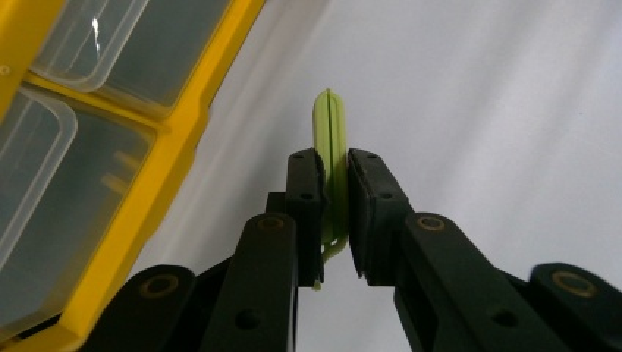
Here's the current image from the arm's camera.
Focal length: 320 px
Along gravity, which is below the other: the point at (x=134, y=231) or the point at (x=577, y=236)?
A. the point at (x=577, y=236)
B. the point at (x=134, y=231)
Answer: A.
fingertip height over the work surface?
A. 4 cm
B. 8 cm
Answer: B.
